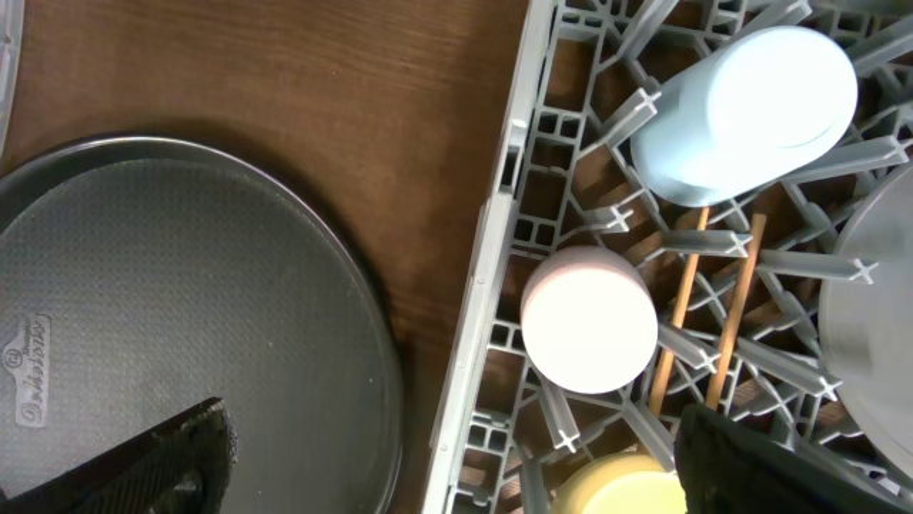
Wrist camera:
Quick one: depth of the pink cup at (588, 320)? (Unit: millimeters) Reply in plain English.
The range from the camera to the pink cup at (588, 320) is 199 mm.

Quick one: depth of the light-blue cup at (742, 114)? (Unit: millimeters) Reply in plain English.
The range from the camera to the light-blue cup at (742, 114) is 187 mm.

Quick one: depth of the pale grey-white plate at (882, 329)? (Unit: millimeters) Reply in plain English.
The range from the camera to the pale grey-white plate at (882, 329) is 225 mm.

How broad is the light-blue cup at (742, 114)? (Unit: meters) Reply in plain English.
For the light-blue cup at (742, 114), the width is 0.061 m.

